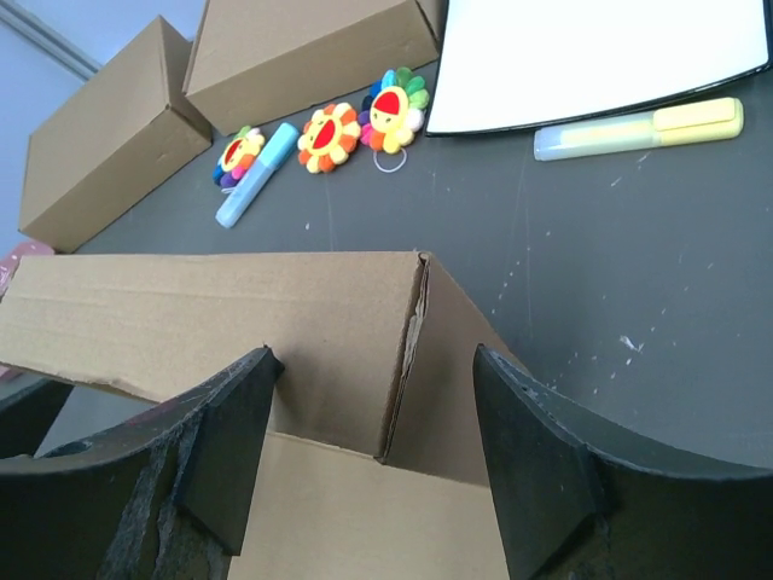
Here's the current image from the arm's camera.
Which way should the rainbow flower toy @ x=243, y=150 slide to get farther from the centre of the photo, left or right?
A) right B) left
B
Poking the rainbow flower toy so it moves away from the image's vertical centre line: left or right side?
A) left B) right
B
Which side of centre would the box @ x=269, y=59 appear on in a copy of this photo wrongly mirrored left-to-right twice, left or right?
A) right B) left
B
